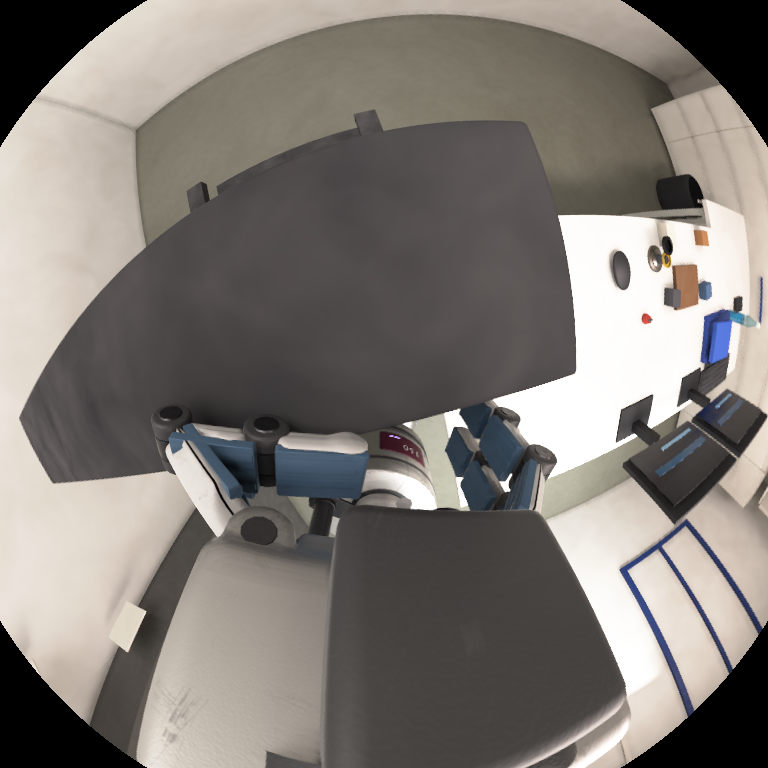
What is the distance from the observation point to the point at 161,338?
74 mm

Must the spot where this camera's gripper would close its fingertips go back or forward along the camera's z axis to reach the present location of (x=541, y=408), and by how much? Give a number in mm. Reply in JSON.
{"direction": "forward", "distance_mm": 607}

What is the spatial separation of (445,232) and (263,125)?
5.985 feet

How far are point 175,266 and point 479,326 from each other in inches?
3.91

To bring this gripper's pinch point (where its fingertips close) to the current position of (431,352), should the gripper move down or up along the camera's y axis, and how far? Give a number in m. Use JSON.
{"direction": "up", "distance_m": 0.027}

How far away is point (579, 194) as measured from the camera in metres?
1.07

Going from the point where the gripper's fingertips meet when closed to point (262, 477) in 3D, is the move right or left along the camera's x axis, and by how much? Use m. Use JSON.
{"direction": "left", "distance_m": 0.035}

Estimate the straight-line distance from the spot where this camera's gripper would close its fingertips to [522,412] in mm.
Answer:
750

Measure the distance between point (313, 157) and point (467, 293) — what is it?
2.34 inches

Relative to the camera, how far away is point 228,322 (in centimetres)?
7.3

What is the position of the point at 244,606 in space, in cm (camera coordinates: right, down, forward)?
(-2.2, 3.5, 2.9)

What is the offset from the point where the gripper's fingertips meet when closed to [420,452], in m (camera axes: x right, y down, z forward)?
(0.112, 0.185, 0.632)

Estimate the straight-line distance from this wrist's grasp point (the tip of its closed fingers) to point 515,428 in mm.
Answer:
73

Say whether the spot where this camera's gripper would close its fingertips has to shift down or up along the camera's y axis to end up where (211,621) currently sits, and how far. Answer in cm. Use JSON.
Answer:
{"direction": "down", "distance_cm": 1.8}

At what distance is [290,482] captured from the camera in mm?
76

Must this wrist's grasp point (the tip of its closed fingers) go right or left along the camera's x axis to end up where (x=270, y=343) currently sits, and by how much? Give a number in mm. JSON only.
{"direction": "left", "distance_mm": 30}

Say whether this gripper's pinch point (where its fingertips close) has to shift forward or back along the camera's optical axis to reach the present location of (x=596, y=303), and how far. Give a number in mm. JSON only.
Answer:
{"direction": "forward", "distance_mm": 479}

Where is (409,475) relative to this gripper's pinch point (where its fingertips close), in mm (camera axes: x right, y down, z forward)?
(66, 205, 485)

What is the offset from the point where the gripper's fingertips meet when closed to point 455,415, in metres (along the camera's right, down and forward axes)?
(0.209, 0.073, 0.611)

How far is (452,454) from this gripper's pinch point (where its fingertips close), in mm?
54
